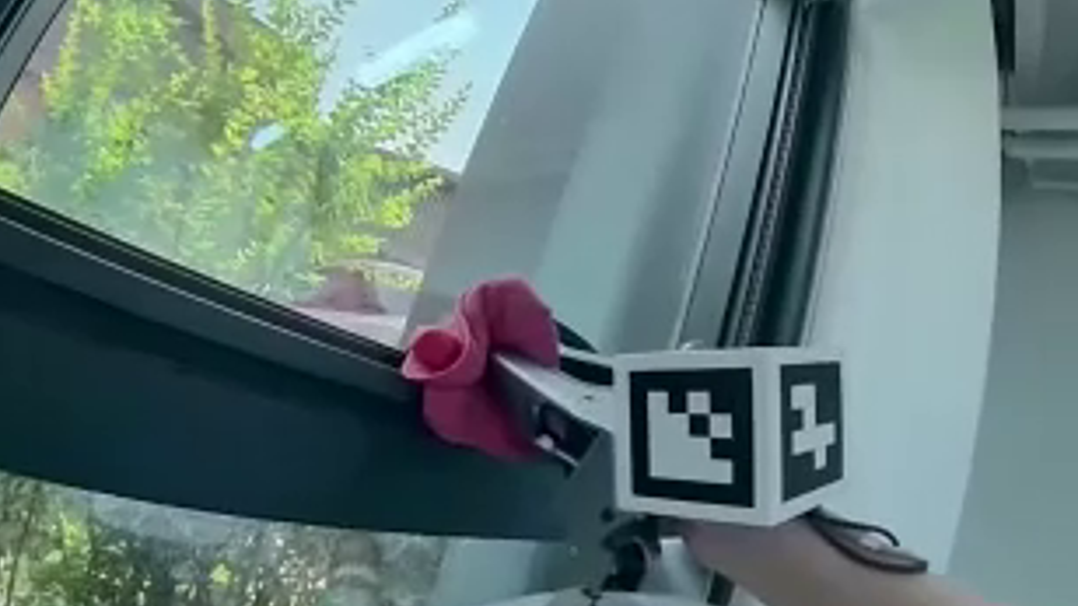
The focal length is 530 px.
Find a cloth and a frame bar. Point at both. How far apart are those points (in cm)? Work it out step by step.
Cloth: pixel (477, 369), depth ≈ 28.5 cm
Frame bar: pixel (99, 376), depth ≈ 16.5 cm
Gap in the image plane ≈ 13.3 cm
Depth gap = 28.5 − 16.5 = 12.0 cm
Total distance = √(gap in the image plane² + depth gap²) = √(13.3² + 12.0²) = 17.9 cm
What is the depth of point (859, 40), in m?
0.715
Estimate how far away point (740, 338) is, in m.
0.618
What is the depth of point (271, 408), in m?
0.224
